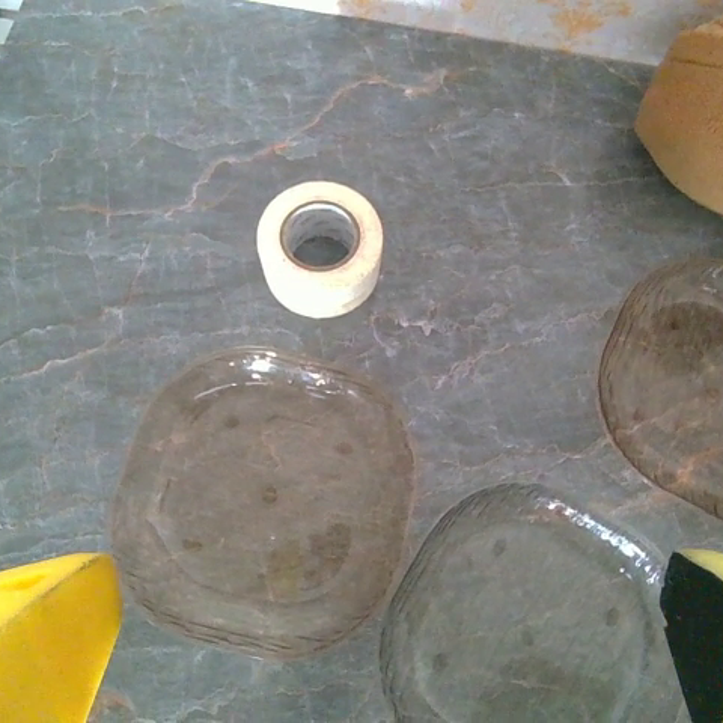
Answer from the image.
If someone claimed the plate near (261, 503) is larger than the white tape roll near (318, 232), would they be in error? No.
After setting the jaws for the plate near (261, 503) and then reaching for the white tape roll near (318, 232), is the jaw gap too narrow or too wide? Too wide.
